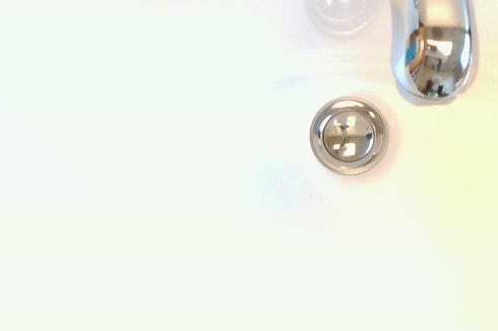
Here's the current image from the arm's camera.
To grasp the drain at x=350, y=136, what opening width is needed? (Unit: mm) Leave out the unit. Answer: 54
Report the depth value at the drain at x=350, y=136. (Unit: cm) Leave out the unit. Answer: 44.6
